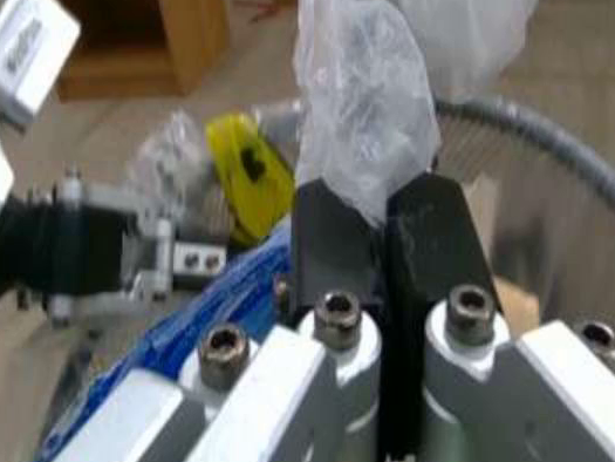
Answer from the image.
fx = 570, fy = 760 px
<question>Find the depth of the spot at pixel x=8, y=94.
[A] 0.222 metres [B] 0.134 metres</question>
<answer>A</answer>
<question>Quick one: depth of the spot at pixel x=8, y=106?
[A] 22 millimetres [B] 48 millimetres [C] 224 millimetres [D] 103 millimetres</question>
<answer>C</answer>
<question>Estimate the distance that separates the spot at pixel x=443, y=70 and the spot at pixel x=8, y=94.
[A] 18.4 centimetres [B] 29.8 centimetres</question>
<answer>A</answer>
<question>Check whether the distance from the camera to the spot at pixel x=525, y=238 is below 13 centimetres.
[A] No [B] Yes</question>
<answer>A</answer>
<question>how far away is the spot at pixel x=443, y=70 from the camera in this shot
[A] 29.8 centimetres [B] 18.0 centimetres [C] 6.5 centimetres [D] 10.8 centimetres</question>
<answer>D</answer>
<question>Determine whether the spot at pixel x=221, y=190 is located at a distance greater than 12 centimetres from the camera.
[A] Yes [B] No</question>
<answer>A</answer>
